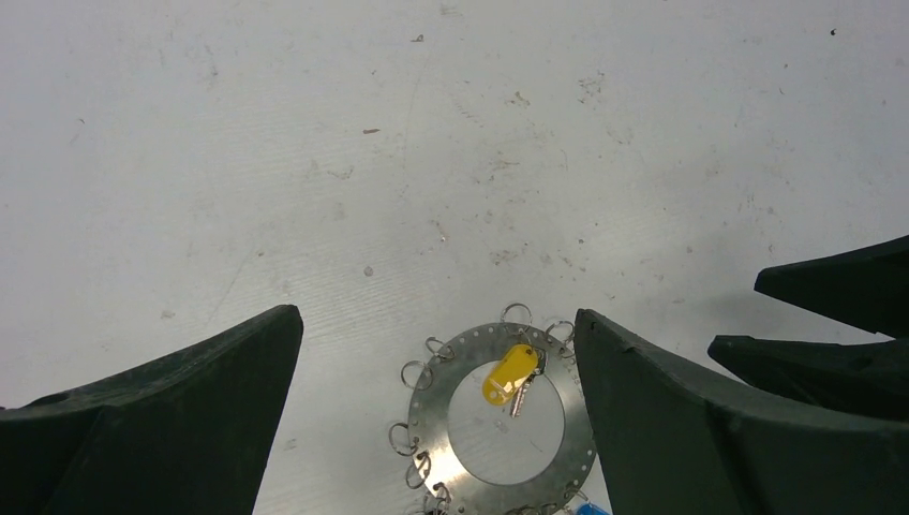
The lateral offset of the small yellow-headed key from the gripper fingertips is 5.0 centimetres to the right.
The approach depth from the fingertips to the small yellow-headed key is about 7.2 centimetres.
